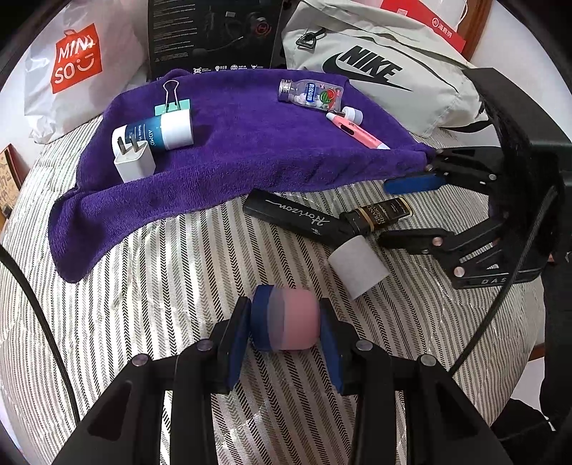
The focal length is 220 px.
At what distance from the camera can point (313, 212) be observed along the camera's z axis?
15.1cm

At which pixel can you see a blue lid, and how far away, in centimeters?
[260, 318], 10.3 centimeters

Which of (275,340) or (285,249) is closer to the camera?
(275,340)

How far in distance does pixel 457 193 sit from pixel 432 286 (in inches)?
7.17

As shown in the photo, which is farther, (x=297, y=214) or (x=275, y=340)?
(x=297, y=214)

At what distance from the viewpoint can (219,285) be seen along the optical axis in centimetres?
12.8

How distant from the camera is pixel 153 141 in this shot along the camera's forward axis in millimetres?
145

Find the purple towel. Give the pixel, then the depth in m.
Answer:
[243,150], 0.180 m

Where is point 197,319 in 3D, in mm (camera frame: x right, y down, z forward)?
(-50, 42, 117)

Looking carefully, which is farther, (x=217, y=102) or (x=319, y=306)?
(x=217, y=102)

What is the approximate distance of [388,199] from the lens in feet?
0.619

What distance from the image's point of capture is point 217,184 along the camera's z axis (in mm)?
135

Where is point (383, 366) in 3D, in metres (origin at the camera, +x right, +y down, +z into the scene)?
(0.035, 0.042, 0.063)

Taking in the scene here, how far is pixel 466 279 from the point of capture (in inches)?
3.84

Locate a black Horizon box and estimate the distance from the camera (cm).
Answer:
(296, 216), 14.8 cm

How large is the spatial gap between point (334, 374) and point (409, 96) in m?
0.369

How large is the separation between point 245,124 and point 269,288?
177mm

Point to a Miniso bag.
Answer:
[74,60]

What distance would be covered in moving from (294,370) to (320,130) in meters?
0.231

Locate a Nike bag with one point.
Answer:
(375, 68)

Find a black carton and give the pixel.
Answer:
[211,32]

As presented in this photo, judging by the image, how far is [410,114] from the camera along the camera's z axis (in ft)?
0.853

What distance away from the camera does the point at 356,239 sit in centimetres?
13.0
